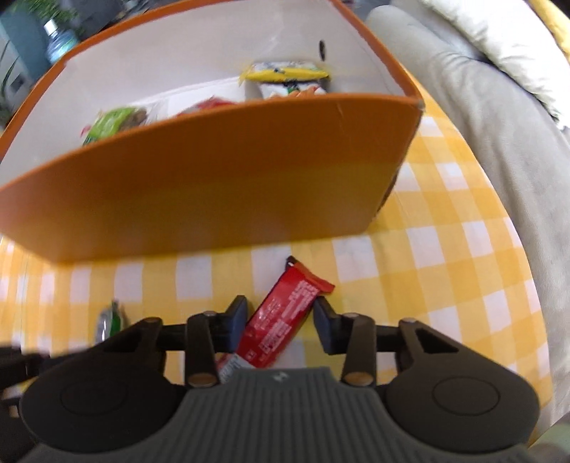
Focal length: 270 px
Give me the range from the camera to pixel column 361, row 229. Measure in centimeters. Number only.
16.1
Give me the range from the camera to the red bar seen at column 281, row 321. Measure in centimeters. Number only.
13.1
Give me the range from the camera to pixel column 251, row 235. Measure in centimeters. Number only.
15.3
